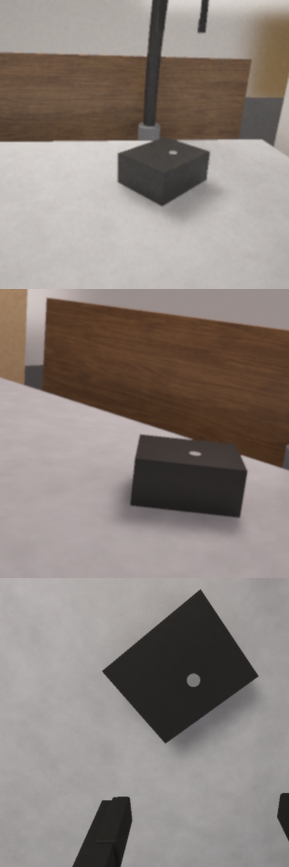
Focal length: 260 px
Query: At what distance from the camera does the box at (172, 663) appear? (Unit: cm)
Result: 37.4
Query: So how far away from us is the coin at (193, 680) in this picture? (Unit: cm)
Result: 37.6
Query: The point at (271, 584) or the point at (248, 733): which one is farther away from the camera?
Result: point at (248, 733)
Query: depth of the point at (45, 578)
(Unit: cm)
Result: 44.1
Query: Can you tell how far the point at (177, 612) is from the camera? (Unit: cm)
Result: 35.0
